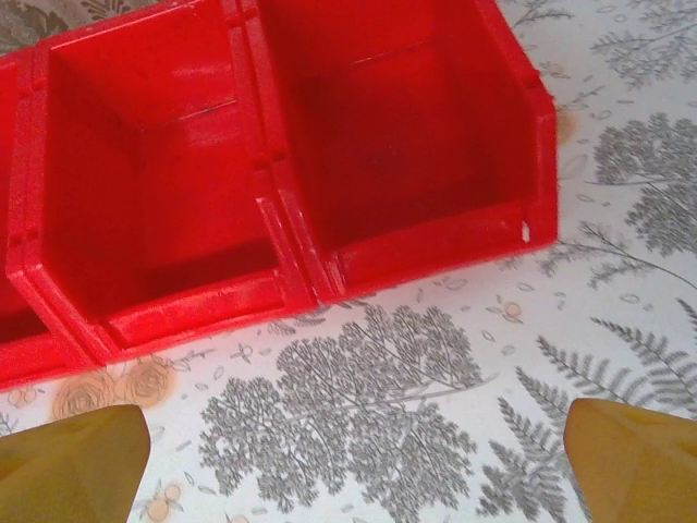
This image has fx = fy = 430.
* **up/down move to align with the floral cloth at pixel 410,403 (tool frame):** down 88 mm
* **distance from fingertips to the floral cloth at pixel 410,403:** 136 mm
